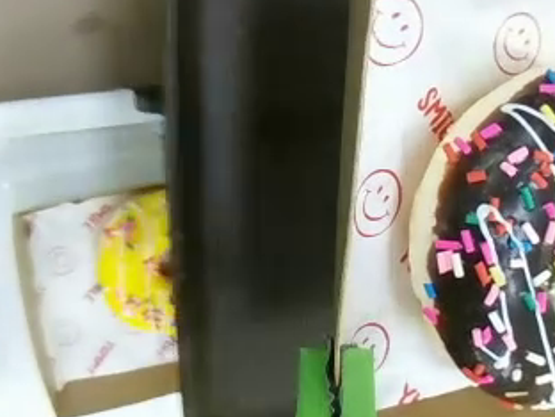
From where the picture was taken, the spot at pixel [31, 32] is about 13.3 inches away.
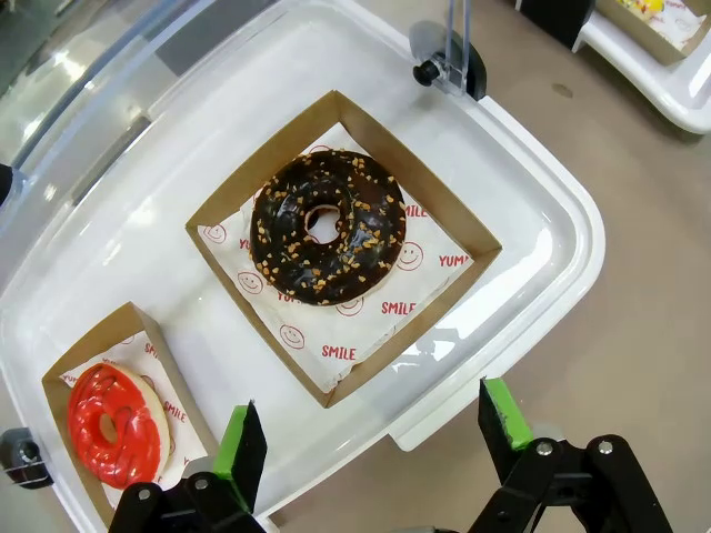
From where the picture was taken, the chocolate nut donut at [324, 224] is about 10.0 inches away.
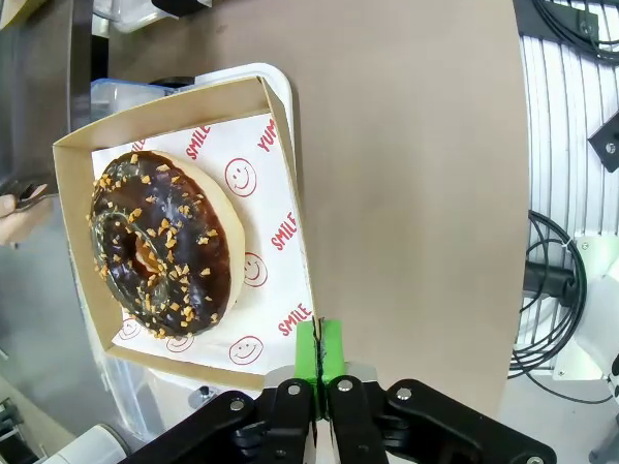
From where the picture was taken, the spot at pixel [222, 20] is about 16.9 inches away.
